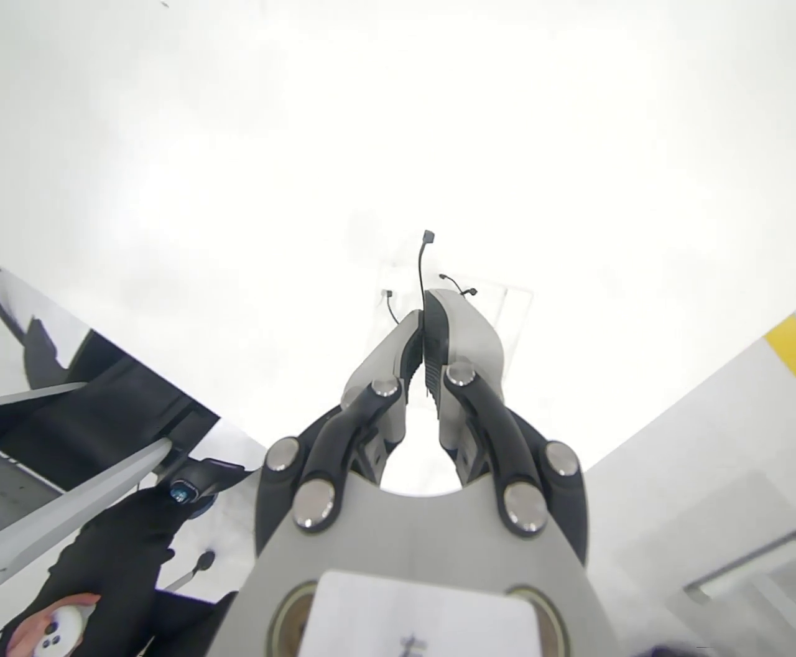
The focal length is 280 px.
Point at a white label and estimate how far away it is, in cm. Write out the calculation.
Position in the image: (357, 615)
Edge pixels: (310, 613), (535, 613)
Size in pixels = 535 − 310 = 225 px
True size ≈ 3.5 cm
Distance = focal length × true size / size in pixels = 280 × 3.5 / 225 = 4.4 cm
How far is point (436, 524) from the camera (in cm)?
5.6
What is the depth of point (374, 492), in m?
0.062
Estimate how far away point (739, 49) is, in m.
0.162
